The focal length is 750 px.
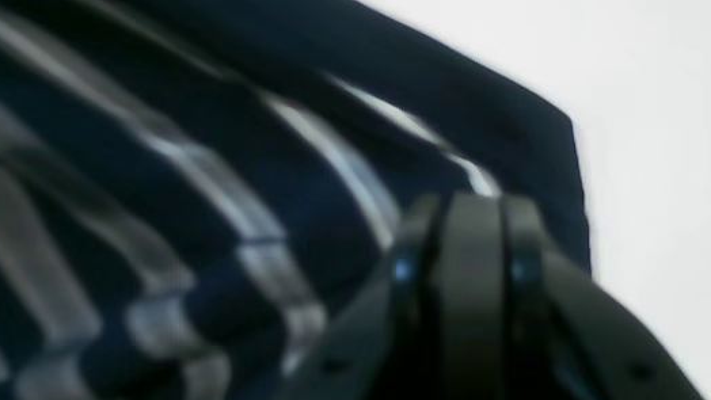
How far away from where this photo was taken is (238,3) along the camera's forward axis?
170 mm

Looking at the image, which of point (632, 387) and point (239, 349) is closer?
point (632, 387)

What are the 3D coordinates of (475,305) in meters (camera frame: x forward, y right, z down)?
(0.089, 0.015, 0.013)

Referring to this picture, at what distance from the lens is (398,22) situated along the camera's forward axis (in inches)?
6.69

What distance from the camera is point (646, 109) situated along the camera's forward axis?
16.5 centimetres

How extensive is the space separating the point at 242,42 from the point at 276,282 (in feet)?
0.166

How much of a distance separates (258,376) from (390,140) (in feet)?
0.192

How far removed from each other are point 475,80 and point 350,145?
31 mm

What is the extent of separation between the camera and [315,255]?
0.533 feet

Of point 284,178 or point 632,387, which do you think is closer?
point 632,387

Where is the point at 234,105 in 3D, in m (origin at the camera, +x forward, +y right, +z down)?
(0.171, -0.025, -0.019)

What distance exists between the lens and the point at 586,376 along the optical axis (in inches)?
3.12

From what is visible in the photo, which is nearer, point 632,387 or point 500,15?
point 632,387

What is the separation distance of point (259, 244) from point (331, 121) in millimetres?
31

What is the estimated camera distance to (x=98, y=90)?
17.5 cm

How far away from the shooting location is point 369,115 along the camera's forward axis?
0.165 metres

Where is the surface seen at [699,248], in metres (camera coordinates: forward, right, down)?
(0.164, 0.080, 0.011)

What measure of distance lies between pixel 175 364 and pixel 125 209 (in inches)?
1.37

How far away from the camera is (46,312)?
17.4 cm

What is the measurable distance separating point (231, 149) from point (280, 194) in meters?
0.014

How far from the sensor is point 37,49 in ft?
0.584
